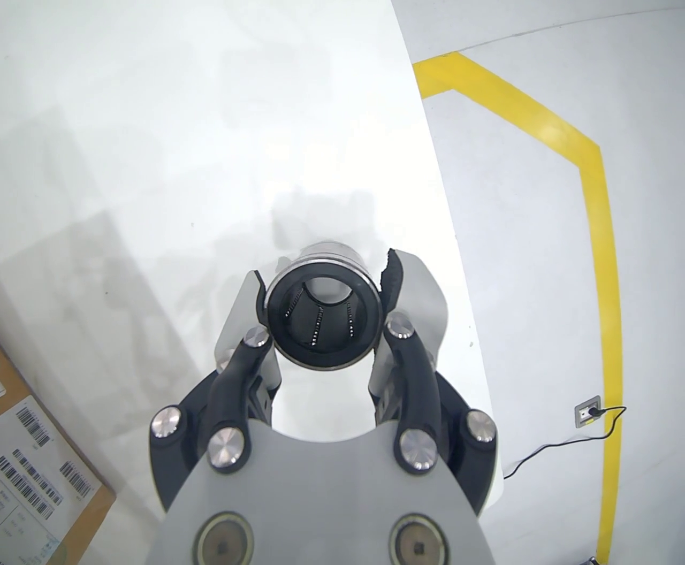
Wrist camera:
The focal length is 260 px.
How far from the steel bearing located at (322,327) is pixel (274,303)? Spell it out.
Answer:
Three centimetres.
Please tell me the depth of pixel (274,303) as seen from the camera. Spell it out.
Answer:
Eleven centimetres.
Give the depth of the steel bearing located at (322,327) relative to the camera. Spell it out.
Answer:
Twelve centimetres.
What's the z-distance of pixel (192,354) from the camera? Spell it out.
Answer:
Nineteen centimetres.
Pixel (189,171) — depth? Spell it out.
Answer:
Sixteen centimetres.
